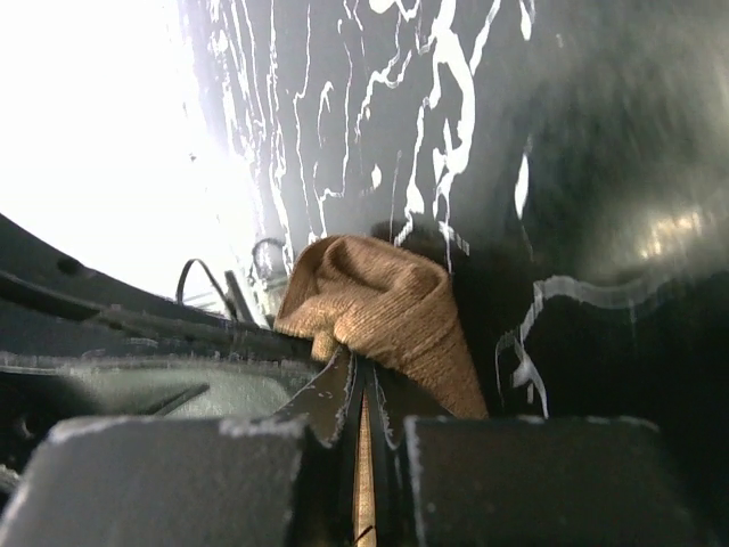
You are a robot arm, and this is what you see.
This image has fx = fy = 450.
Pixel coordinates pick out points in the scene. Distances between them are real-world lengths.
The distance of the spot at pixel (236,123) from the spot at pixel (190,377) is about 8.4 inches.
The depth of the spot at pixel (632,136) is 2.5 inches.
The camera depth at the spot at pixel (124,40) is 18.8 inches.
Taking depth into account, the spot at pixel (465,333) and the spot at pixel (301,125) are 4.5 inches apart.
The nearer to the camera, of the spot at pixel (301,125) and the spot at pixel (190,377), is the spot at pixel (190,377).
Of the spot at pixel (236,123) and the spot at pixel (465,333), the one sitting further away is the spot at pixel (236,123).
